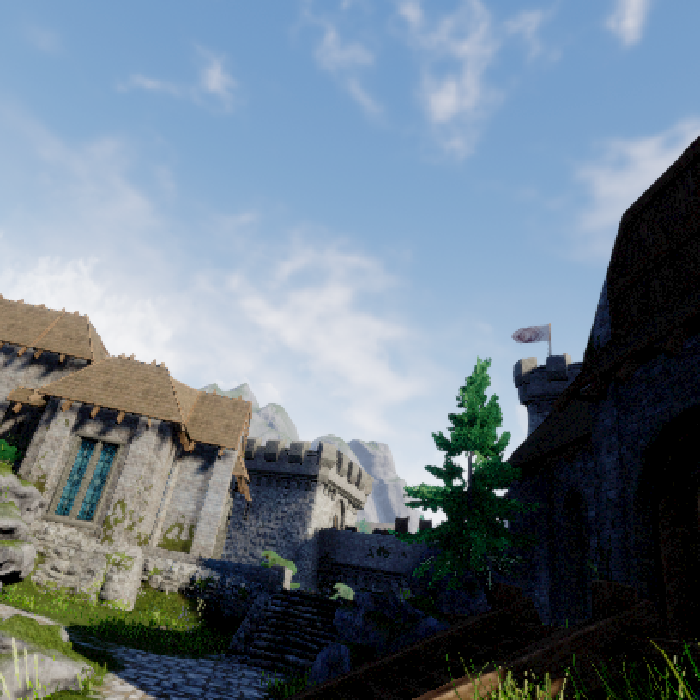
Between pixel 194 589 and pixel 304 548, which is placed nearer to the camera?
pixel 194 589

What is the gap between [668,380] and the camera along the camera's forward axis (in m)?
10.6

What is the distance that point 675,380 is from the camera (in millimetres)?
10467

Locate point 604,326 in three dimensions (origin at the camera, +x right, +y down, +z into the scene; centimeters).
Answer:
(581, -57, 1307)

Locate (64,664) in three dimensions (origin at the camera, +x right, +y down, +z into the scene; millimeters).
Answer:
(-4316, 4703, 8309)

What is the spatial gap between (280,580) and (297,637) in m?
2.31

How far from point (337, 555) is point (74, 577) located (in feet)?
88.8

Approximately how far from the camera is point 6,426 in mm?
27373

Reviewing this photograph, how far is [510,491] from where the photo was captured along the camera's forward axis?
78.6 feet

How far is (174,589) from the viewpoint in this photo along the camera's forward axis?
2379cm

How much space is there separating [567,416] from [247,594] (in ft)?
46.1

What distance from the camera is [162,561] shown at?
24.6 m

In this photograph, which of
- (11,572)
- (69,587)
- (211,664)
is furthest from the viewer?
(69,587)

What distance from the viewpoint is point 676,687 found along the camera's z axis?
21.4 feet

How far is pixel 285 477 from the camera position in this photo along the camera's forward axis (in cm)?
4941

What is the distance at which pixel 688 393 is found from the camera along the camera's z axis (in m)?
10.1

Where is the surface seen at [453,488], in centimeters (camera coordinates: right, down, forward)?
(359, 484, 2016)

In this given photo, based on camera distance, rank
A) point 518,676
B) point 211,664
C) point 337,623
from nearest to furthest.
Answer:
1. point 518,676
2. point 211,664
3. point 337,623

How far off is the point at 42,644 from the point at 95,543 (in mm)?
16093

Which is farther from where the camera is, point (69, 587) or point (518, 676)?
point (69, 587)

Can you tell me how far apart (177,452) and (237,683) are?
1769cm

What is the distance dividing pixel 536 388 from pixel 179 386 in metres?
25.5

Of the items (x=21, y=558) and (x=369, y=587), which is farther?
(x=369, y=587)
